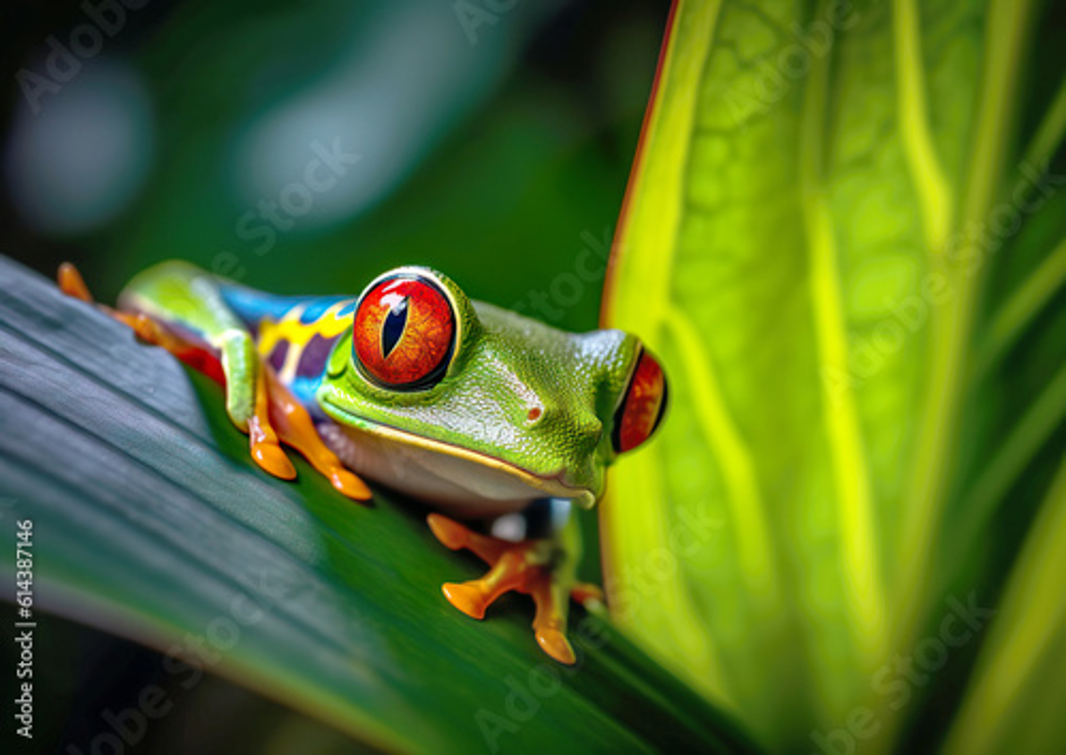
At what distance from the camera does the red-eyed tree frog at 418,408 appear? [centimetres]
7.6 centimetres.
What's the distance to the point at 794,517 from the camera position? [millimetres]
93 millimetres.
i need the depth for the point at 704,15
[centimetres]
9.5 centimetres.
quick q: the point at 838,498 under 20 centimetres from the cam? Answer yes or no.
Yes.
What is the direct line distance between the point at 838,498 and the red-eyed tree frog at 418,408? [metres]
0.038 metres.
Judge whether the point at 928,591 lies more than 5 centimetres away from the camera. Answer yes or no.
Yes.
